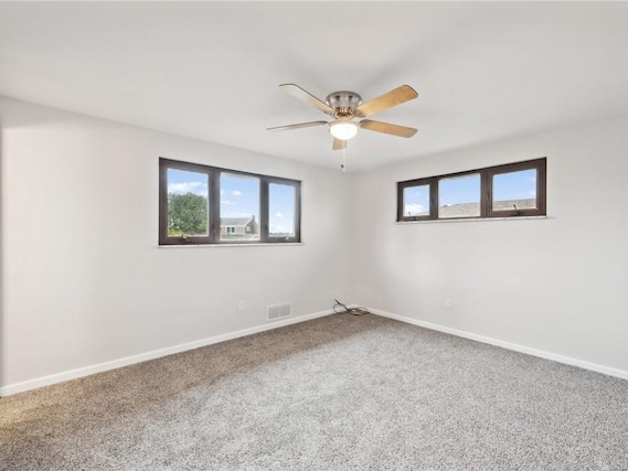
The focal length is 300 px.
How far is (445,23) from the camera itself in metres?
1.48

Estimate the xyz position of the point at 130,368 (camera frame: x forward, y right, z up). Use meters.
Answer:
(2.80, -1.65, -1.21)

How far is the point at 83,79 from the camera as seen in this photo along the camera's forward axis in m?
2.12

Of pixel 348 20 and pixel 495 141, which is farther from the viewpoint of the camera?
pixel 495 141

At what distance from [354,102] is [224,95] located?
982mm

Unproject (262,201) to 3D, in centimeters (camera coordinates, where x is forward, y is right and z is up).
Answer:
(394, -66, 44)

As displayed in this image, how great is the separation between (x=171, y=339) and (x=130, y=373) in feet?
1.63

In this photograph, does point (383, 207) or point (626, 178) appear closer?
point (626, 178)

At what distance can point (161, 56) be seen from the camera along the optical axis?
1.83m

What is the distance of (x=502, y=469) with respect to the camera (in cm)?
152

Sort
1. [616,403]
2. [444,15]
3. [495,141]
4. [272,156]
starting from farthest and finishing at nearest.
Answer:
[272,156] > [495,141] > [616,403] > [444,15]

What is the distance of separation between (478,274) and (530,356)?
945 mm

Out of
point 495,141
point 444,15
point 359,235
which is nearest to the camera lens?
point 444,15

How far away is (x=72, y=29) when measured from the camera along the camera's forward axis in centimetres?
162

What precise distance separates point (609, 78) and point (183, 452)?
3.53 m

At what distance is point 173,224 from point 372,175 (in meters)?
2.88

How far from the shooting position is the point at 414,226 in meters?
4.09

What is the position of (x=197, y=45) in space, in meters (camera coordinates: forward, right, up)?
(1.73, -0.65, 1.07)

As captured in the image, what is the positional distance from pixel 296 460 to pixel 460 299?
273 centimetres

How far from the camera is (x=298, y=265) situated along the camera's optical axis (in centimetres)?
424

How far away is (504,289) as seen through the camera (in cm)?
320

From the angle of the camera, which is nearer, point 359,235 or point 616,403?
point 616,403

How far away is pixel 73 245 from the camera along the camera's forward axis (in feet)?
8.69
